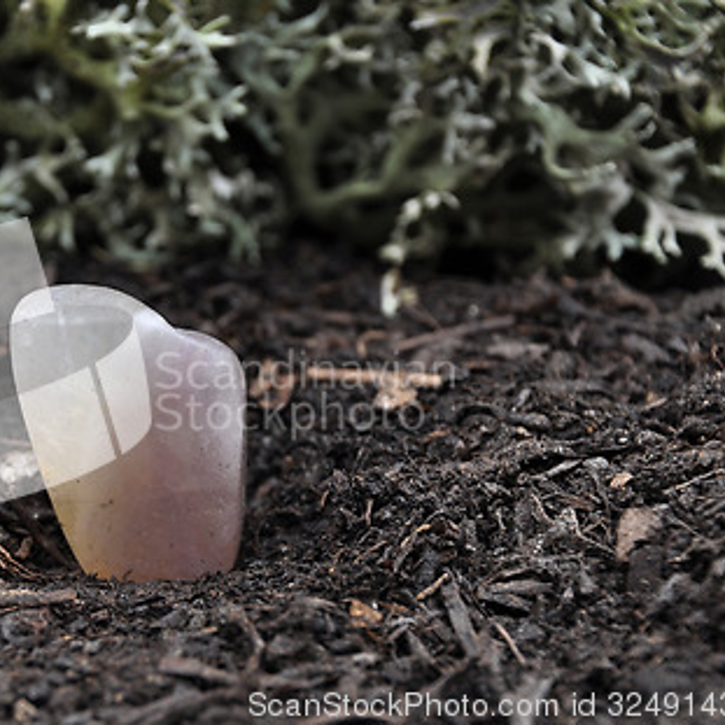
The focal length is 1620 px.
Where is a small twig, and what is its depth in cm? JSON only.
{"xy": [371, 376], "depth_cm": 14.7}
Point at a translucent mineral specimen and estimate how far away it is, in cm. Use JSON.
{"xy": [134, 432], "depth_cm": 13.1}
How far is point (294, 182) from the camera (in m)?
0.171
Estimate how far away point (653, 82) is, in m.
0.150
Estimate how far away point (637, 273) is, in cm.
16.4
